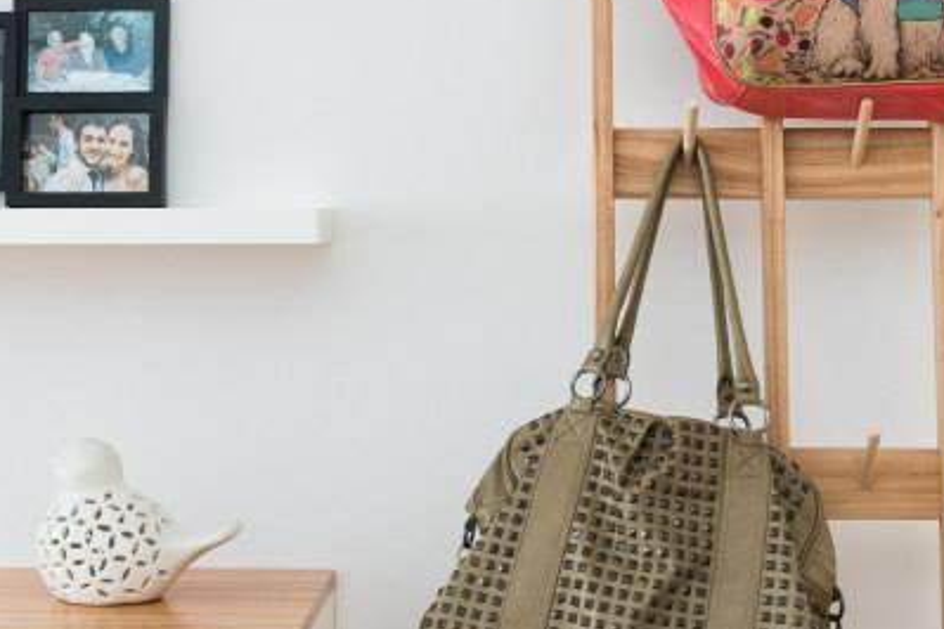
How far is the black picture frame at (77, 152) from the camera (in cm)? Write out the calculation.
Endpoints: (12, 158), (165, 160)
Real size ≈ 16.8 cm
Apparent size = √((165 - 12)² + (160 - 158)²) = 153 px
Focal length ≈ 2090 px
Distance from the camera = focal length × real size / apparent size = 2090 × 16.8 / 153 = 229.5 cm
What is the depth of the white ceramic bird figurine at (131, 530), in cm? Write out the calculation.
Endpoints: (64, 452), (220, 550)
Real size ≈ 18.5 cm
Apparent size = √((220 - 64)² + (550 - 452)²) = 184 px
Distance from the camera = focal length × real size / apparent size = 2090 × 18.5 / 184 = 210.1 cm
